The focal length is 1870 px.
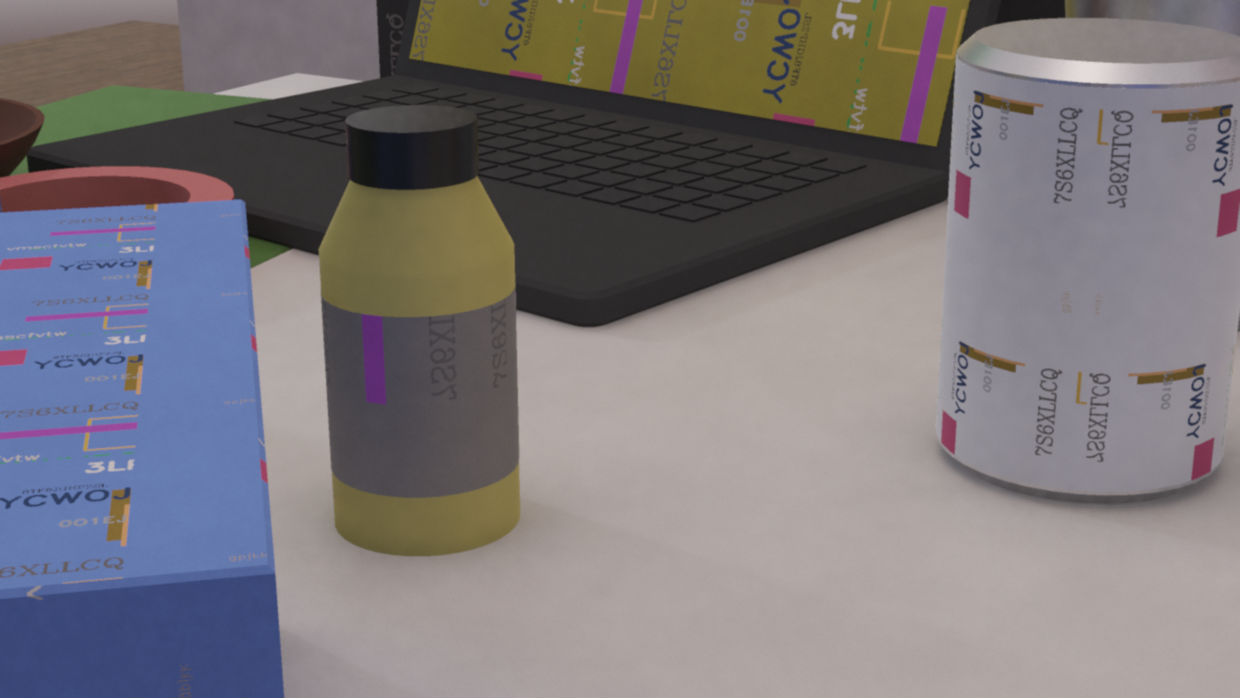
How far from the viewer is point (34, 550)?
218 mm

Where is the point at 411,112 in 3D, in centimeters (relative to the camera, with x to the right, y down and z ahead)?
(-4.8, -5.5, 43.2)

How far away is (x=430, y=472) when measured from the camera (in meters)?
0.430

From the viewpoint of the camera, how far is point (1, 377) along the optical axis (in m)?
0.274

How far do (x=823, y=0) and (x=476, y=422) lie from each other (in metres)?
0.406

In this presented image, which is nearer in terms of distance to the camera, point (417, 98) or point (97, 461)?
point (97, 461)

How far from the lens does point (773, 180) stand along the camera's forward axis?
0.725 m

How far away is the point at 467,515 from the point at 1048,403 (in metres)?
0.144

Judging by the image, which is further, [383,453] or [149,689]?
[383,453]

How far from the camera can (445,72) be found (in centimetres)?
91.9

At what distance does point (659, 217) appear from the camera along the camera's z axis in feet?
2.222

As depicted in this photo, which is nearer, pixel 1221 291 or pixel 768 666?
pixel 768 666

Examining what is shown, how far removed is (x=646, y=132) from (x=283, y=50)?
2253 millimetres

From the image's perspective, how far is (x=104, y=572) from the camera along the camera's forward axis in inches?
8.36

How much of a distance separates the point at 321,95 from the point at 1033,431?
0.517 meters

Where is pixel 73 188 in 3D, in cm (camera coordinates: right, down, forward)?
(-20.2, -5.9, 68.9)

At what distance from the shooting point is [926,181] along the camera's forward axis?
0.730 m
